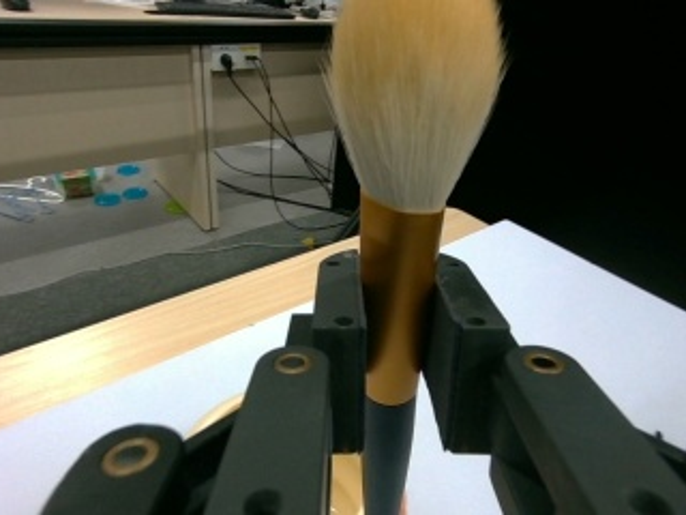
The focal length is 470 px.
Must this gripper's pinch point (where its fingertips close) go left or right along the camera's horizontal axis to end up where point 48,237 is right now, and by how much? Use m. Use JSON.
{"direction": "left", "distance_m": 0.953}

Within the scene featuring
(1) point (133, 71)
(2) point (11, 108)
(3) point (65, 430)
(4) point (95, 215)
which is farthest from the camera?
(4) point (95, 215)

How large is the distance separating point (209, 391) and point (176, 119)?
1.08 meters

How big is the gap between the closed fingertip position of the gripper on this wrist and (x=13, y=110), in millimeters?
1197

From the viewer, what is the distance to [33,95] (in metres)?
1.02

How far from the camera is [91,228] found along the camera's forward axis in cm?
155.6

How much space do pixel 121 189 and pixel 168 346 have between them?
156.2 cm

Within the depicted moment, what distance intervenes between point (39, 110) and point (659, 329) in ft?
3.98

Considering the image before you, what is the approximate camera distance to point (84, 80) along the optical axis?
108.2cm

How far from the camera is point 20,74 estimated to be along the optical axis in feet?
3.27

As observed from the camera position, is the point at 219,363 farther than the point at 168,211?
No

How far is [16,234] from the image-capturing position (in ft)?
5.00

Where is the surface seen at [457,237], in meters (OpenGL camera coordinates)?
(0.143, 0.025, -0.577)

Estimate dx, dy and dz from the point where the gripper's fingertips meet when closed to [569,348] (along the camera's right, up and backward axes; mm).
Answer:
(175, -68, -266)

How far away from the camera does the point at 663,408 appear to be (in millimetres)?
320

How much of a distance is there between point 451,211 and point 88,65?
93.5 centimetres

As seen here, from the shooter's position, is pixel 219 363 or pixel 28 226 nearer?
pixel 219 363

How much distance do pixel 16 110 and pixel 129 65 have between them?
0.880ft

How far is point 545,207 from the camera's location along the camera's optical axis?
37.18 inches

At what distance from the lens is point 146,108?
1189 mm

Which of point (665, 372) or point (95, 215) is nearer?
point (665, 372)

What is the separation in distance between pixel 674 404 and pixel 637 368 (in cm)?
3.7

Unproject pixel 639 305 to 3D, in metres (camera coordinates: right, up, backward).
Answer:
(0.264, -0.043, -0.406)

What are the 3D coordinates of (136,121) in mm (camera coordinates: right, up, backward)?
(-524, 345, -1185)

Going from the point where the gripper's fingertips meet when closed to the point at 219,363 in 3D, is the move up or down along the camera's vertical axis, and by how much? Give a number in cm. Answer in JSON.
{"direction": "down", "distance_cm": 7.4}

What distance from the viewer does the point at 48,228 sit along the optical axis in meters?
1.55

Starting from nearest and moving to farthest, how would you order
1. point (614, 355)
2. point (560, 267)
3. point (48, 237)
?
point (614, 355) < point (560, 267) < point (48, 237)
